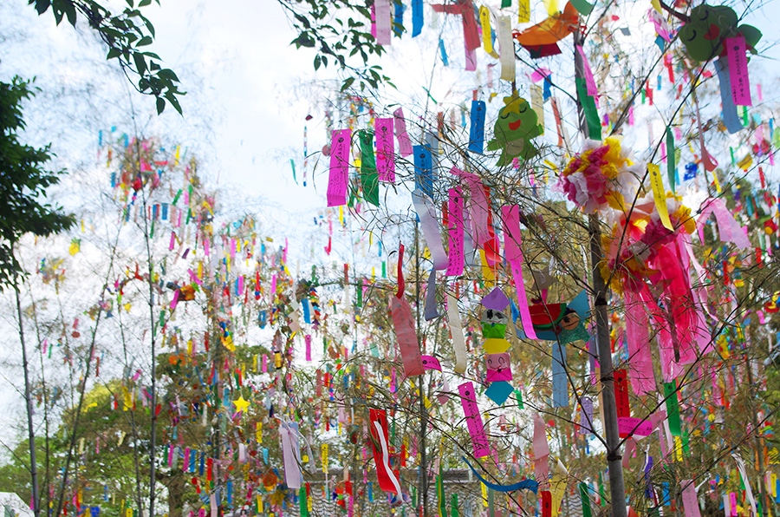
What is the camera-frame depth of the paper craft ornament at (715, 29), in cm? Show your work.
Edges: (678, 33), (761, 33)
Actual size across the line of sight ~ 18.8 cm
Size in the image = 761 - 678 = 83 px
Focal length ~ 690 px
Distance = focal length * actual size / size in the image = 690 * 18.8 / 83 = 156.3 cm
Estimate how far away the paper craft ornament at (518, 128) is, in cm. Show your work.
Edges: (523, 98), (499, 166)
Actual size across the line of sight ~ 18.4 cm
Size in the image = sqrt((523 - 499)**2 + (166 - 98)**2) = 72 px
Distance = focal length * actual size / size in the image = 690 * 18.4 / 72 = 176.3 cm
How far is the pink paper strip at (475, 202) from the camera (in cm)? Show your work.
Edges: (454, 166), (481, 247)
Actual size across the line of sight ~ 21.2 cm
Size in the image = sqrt((481 - 454)**2 + (247 - 166)**2) = 85 px
Distance = focal length * actual size / size in the image = 690 * 21.2 / 85 = 172.1 cm
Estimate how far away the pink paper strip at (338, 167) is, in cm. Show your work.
Edges: (342, 129), (336, 206)
Actual size across the line of sight ~ 22.0 cm
Size in the image = sqrt((342 - 336)**2 + (206 - 129)**2) = 77 px
Distance = focal length * actual size / size in the image = 690 * 22.0 / 77 = 197.1 cm
